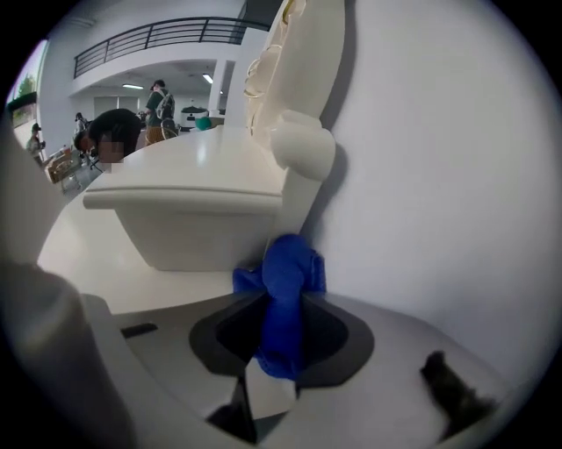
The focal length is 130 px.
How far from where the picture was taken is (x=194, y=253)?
100 millimetres

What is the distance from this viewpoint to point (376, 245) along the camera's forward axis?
59 millimetres

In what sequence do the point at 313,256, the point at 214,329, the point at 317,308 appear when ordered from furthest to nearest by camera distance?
1. the point at 313,256
2. the point at 317,308
3. the point at 214,329

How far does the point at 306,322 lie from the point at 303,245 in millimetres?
61

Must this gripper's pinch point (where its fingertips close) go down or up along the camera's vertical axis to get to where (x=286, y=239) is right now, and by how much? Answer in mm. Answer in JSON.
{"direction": "up", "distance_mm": 39}

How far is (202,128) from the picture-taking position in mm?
1058

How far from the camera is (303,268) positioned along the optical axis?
0.345ft

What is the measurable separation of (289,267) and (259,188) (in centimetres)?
6.7

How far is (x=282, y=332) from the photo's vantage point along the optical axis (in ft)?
0.251

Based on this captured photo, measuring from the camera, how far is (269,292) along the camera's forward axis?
0.307 ft

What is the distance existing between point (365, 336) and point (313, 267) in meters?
0.068

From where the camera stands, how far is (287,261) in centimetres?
10.4

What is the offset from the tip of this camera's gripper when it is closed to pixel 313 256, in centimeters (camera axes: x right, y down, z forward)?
(3.3, -2.5, 0.4)

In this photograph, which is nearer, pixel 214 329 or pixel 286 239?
pixel 214 329

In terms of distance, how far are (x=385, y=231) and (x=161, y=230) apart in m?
0.141

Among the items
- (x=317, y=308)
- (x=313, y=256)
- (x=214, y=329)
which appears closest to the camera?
(x=214, y=329)

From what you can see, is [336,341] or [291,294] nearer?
[336,341]

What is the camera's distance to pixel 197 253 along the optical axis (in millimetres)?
101

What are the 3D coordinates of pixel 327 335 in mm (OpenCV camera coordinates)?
(26, 67, 63)

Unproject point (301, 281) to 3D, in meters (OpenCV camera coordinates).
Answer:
(0.014, 0.046, 0.098)

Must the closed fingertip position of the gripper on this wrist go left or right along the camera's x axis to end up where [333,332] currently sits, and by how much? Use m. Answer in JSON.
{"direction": "right", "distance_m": 0.035}

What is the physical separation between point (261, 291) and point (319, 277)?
4.9 centimetres

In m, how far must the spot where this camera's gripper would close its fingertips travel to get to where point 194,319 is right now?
0.067

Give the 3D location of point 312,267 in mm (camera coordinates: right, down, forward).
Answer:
(24, 37, 108)

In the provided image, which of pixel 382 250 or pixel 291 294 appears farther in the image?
pixel 291 294

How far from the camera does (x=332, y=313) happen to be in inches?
2.48

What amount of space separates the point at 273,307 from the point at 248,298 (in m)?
0.020
